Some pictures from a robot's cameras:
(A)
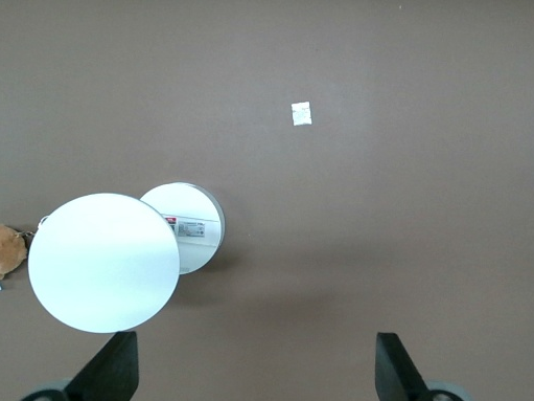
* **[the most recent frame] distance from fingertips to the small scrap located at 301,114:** 41.3 cm
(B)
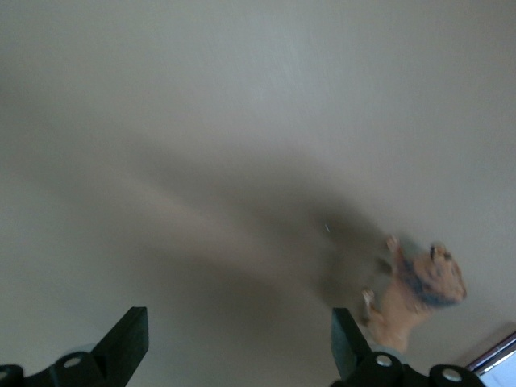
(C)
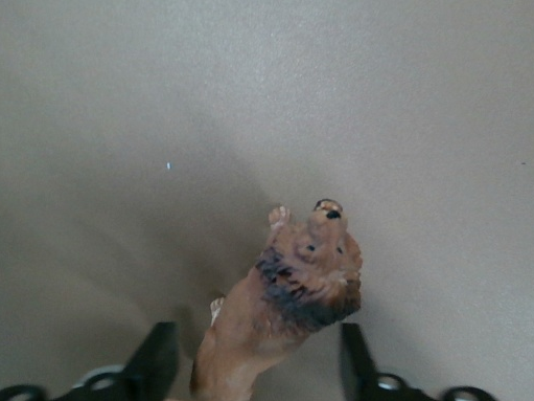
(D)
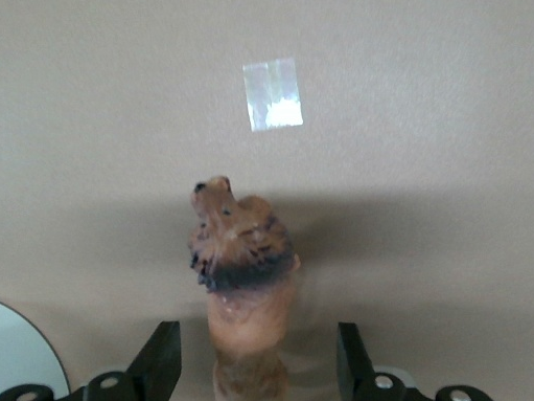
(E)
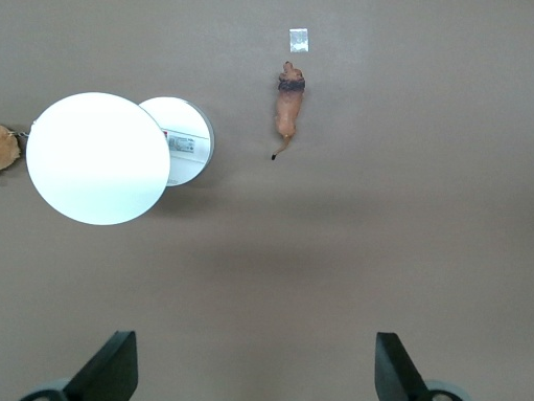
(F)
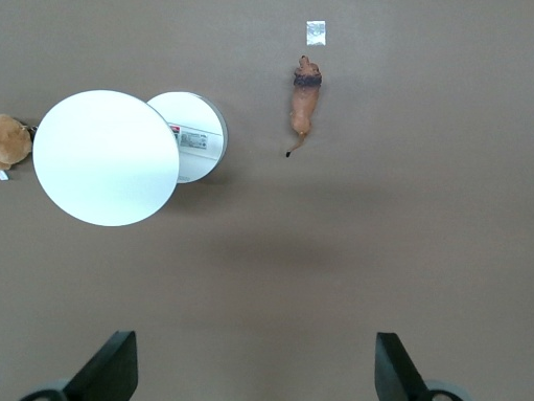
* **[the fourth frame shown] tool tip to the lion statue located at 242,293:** 4.9 cm
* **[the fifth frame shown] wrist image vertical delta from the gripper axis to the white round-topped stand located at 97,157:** up by 7.3 cm
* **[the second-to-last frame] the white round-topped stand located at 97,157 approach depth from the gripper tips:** 19.3 cm
